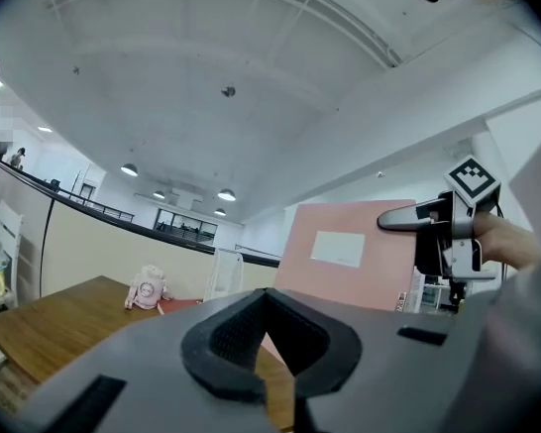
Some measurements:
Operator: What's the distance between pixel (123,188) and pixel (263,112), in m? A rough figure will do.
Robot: about 6.9 m
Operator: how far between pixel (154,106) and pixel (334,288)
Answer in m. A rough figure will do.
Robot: about 4.4 m
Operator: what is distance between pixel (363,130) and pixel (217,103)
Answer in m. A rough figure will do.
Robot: about 2.7 m
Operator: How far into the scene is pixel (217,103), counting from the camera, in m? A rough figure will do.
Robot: about 2.4 m
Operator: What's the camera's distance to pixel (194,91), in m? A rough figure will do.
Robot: about 2.1 m
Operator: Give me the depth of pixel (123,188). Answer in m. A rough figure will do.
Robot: about 4.9 m
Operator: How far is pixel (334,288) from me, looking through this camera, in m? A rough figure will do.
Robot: about 0.2 m
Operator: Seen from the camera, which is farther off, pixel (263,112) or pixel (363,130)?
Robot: pixel (263,112)
